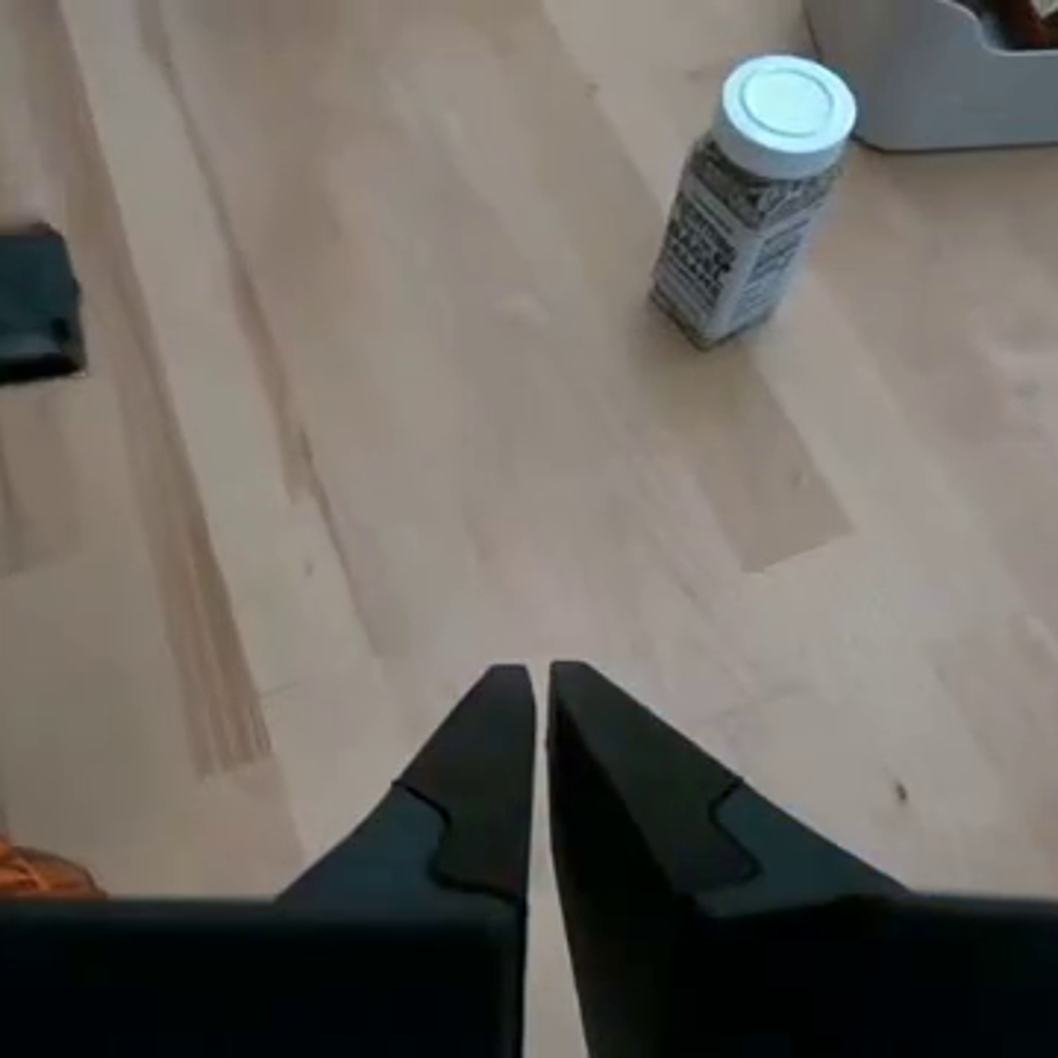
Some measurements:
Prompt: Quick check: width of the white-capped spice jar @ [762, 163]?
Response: 50 millimetres.

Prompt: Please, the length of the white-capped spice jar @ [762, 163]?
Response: 110 millimetres.

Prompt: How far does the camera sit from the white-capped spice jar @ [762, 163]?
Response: 313 millimetres.

